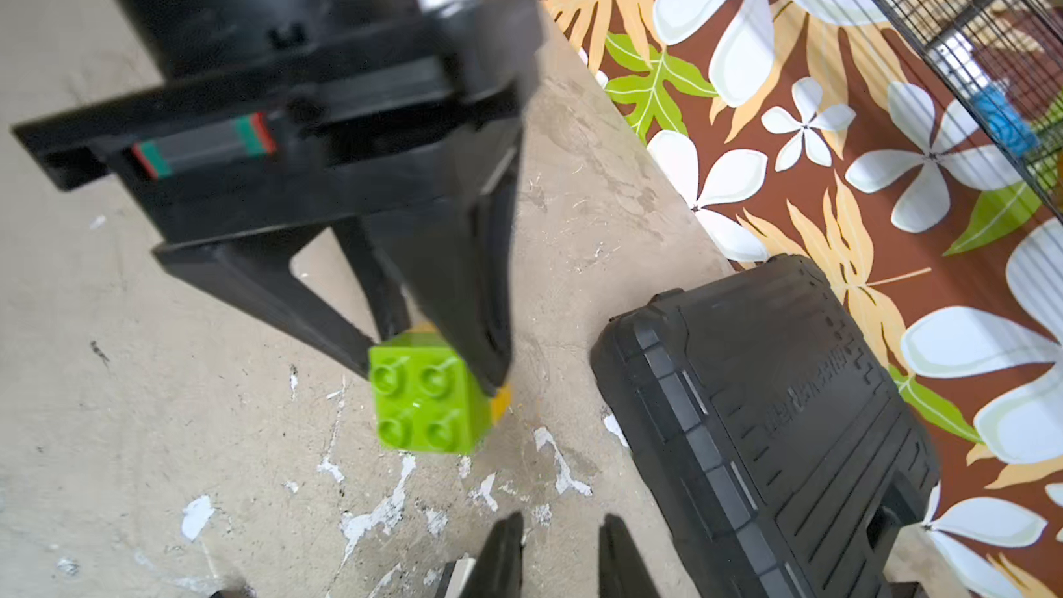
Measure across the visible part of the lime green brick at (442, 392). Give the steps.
Actual size ≈ 3.2 cm
Edges: (373, 392), (483, 392)
Apparent size = 483 - 373 = 110 px
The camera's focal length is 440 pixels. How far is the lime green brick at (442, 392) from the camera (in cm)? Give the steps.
Distance = focal length * actual size / apparent size = 440 * 3.2 / 110 = 12.8 cm
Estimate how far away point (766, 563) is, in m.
0.29
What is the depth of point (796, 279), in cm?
50.2
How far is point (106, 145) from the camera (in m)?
0.08
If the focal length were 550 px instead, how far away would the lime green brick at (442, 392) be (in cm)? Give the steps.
Distance = focal length * actual size / apparent size = 550 * 3.2 / 110 = 16.0 cm
